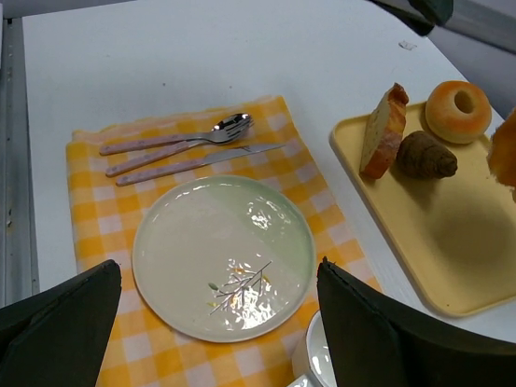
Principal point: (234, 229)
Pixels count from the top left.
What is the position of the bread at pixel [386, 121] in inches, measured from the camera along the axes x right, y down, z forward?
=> (7.3, -5.2, 17.5)
